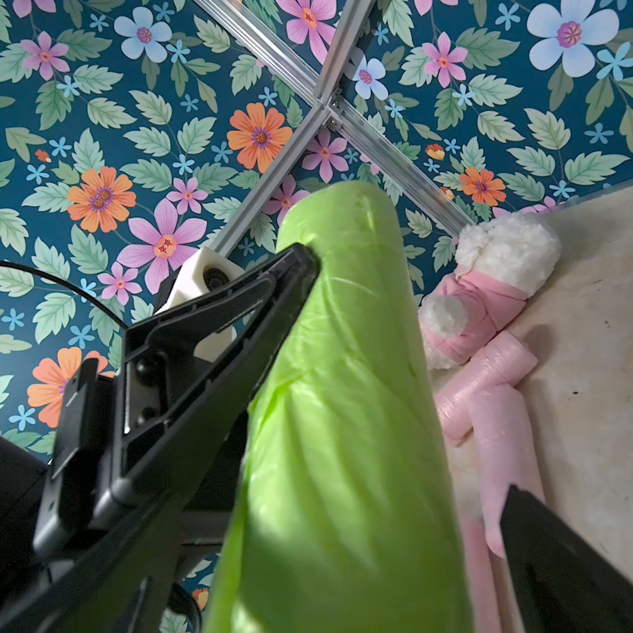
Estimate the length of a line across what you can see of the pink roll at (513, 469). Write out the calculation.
Actual size ≈ 4.8 cm
Endpoints: (480, 474), (538, 466)
Size in the image = √((538 - 480)² + (474 - 466)²) = 59 px
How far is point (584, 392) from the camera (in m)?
0.329
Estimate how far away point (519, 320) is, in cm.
46.0
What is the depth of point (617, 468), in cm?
27.0
